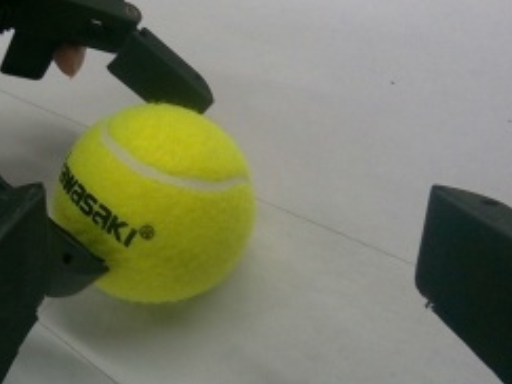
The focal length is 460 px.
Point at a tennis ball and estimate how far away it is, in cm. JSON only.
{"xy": [152, 201], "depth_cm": 12.7}
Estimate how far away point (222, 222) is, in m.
0.134
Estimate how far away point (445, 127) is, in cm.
21.7
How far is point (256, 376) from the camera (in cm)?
14.7
